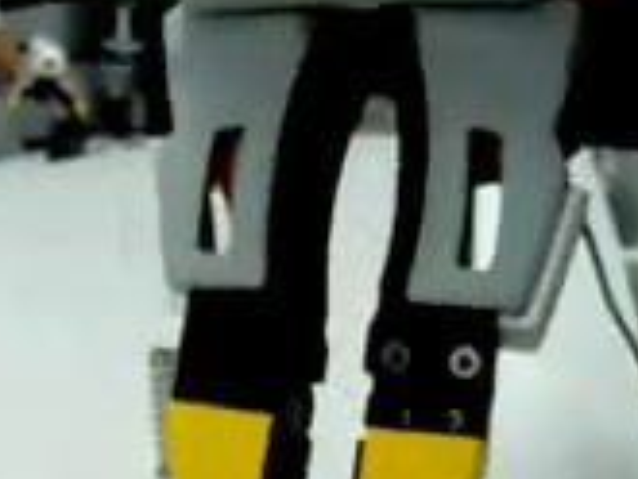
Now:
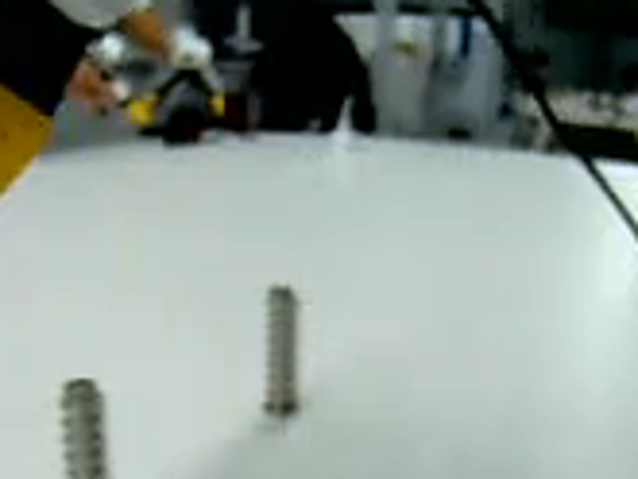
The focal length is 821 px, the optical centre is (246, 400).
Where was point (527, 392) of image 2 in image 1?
hidden
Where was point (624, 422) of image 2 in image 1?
[538, 445]
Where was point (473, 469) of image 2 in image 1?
out of view
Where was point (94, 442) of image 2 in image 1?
out of view
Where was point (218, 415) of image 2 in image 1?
out of view
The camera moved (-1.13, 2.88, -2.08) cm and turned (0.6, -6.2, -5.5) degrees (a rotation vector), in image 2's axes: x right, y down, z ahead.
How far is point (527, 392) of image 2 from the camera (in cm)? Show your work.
In image 1: hidden, so can't triangulate
Depth by eye ≈ 40.2 cm
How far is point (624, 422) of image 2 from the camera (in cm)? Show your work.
In image 1: (538, 445)
Lens distortion: too large to triangulate
Depth by eye ≈ 36.9 cm
